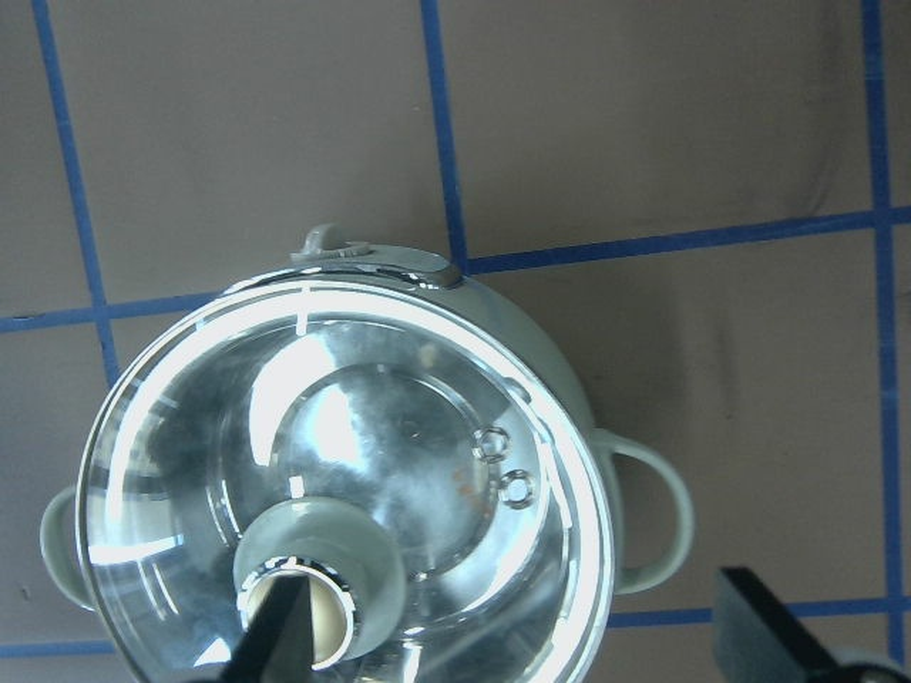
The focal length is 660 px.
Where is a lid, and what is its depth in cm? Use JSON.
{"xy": [343, 411], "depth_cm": 33.3}
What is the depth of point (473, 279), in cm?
37.7
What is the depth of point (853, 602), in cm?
42.0
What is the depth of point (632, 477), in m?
0.423
